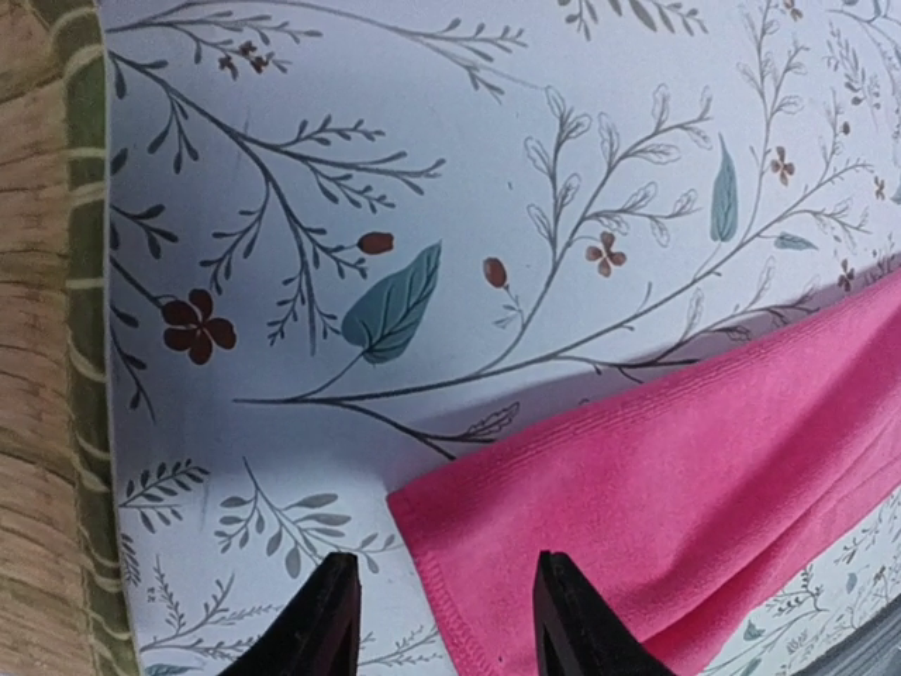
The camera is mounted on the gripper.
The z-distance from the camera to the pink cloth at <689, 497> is 138 mm.
